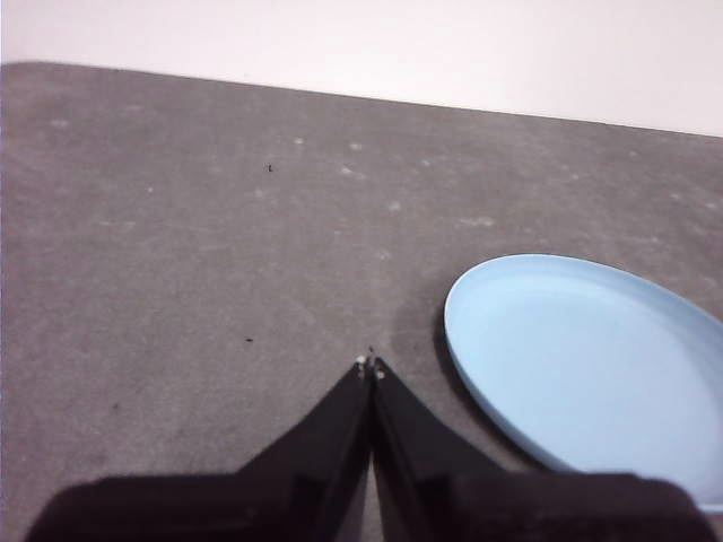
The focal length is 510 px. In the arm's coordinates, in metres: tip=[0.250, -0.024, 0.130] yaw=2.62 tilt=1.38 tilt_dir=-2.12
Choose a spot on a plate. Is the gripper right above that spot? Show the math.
Plate: at (588, 367)
Spot straight below the gripper: below the image
Offset right in the image ≈ 0.153 m
Offset up in the image ≈ 0.142 m
Image right, in the arm's axes = (cos(yaw), sin(yaw)) = (cos(2.62), sin(2.62)) = (-0.867, 0.498)
Image up, in the arm's axes = (-sin(yaw), cos(yaw)) = (-0.498, -0.867)
Move = offset right × image right + offset up × image up = 0.153 × (-0.867, 0.498) + 0.142 × (-0.498, -0.867) = (-0.203, -0.047) m
New position = tip + move = (0.250, -0.024) + (-0.203, -0.047) = (0.047, -0.071) m
Distance to move = √((-0.203)² + (-0.047)²) = 0.208 m
Lined up (within 0.02 m)? 0.208 ≥ 0.02, so no
